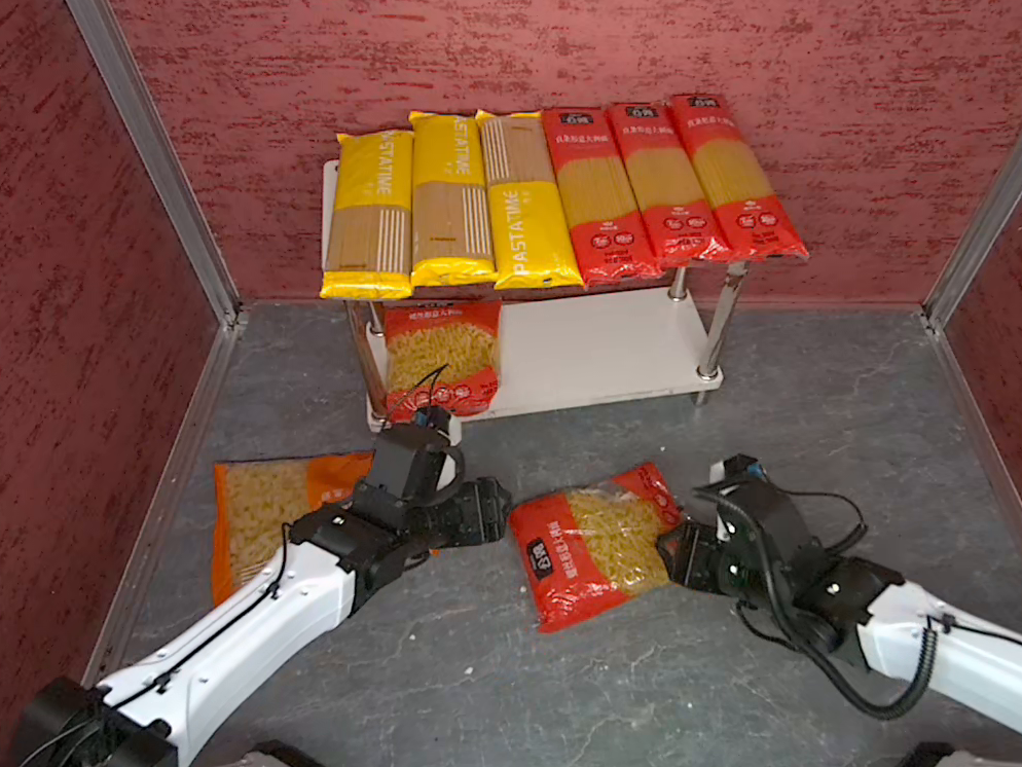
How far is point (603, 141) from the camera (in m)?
0.89
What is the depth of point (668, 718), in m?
0.83
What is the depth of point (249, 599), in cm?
52.1
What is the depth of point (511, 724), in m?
0.83
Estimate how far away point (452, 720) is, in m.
0.83
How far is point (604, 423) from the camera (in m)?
1.08
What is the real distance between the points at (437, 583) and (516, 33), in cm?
68.2
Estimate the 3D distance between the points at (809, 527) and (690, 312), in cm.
36.6
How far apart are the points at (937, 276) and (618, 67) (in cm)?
66.0
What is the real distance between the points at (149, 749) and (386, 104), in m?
0.80
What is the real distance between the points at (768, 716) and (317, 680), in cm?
51.4
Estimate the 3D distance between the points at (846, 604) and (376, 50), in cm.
81.3
